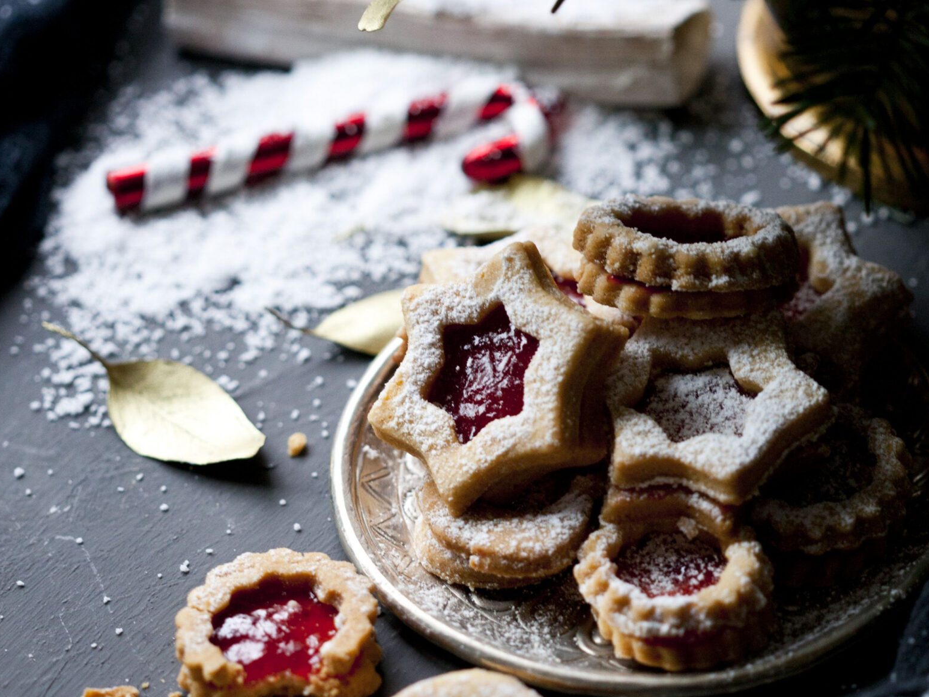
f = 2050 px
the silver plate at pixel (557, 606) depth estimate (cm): 54
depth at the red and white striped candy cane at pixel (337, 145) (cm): 69
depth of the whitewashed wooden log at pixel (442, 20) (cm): 71
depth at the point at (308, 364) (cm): 63
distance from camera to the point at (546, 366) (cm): 53
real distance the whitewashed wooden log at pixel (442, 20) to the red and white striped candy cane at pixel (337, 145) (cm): 6
